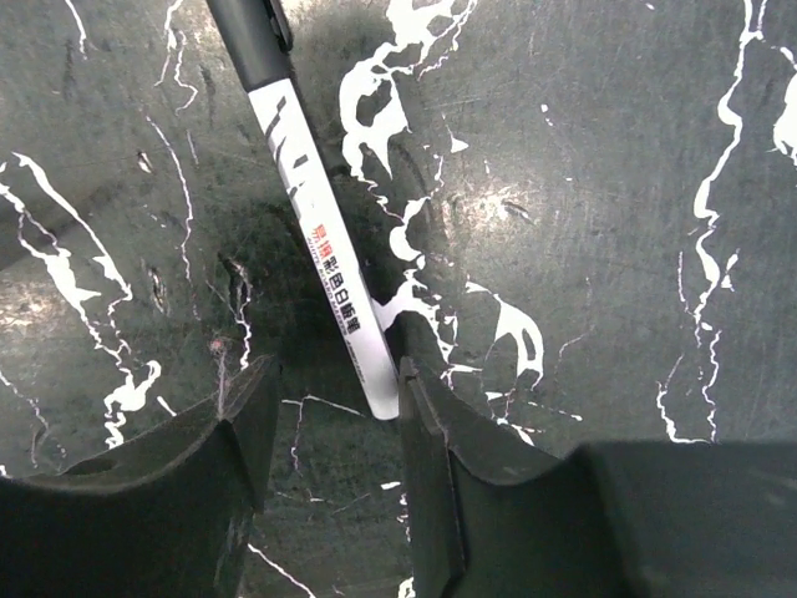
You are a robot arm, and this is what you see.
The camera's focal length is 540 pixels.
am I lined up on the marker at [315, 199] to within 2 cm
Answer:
no
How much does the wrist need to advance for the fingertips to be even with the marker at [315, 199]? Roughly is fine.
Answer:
The marker at [315, 199] is 0.02 m ahead.
